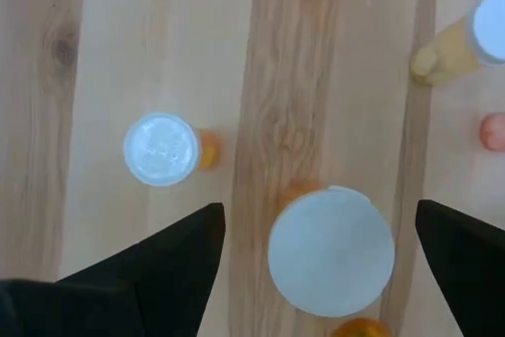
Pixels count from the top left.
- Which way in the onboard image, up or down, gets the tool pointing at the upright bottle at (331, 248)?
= down
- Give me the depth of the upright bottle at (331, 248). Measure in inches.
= 4.5
